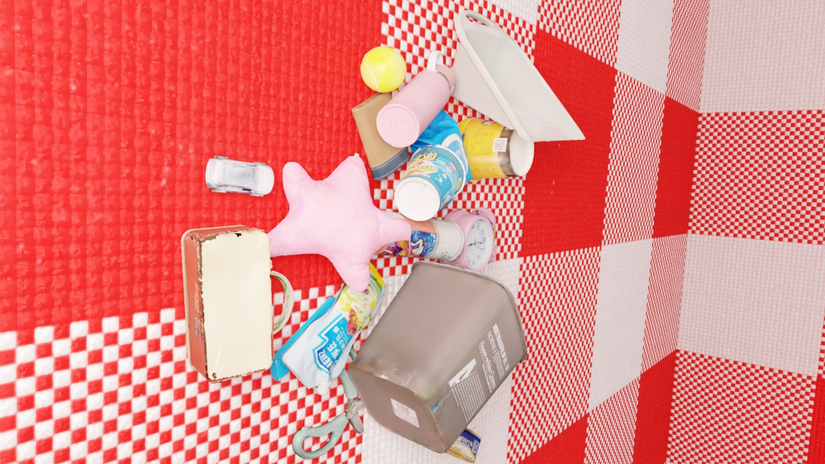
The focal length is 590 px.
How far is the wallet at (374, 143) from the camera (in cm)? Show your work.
Edges: (369, 97), (393, 173)
True size across the line of sight ≈ 11.9 cm
Size in pixels = √((393 − 369)² + (173 − 97)²) = 80 px
Depth = focal length × true size ÷ size in pixels = 590 × 11.9 ÷ 80 = 87.8 cm
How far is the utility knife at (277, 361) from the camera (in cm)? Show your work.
Edges: (336, 294), (278, 381)
True size across the line of sight ≈ 14.6 cm
Size in pixels = √((336 − 278)² + (381 − 294)²) = 105 px
Depth = focal length × true size ÷ size in pixels = 590 × 14.6 ÷ 105 = 82.0 cm
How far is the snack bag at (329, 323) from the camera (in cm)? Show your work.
Edges: (373, 265), (297, 379)
True size across the line of sight ≈ 19.2 cm
Size in pixels = √((373 − 297)² + (379 − 265)²) = 137 px
Depth = focal length × true size ÷ size in pixels = 590 × 19.2 ÷ 137 = 82.7 cm
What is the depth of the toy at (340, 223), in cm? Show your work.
Edges: (268, 232), (411, 232)
True size across the line of sight ≈ 19.0 cm
Size in pixels = 411 − 268 = 143 px
Depth = focal length × true size ÷ size in pixels = 590 × 19.0 ÷ 143 = 78.4 cm
